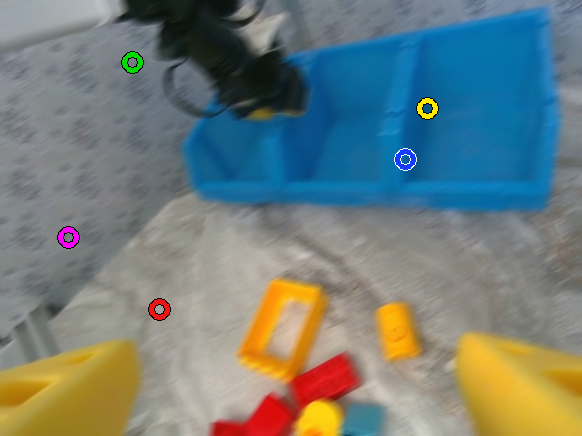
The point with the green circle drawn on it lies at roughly 569 mm from the camera.
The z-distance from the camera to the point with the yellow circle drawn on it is 525 mm.
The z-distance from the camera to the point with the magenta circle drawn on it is 598 mm.
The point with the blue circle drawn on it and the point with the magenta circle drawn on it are 554 mm apart.
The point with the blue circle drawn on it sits 405 mm from the camera.
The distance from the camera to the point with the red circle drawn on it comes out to 502 mm.
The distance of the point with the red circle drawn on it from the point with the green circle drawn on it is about 394 mm.
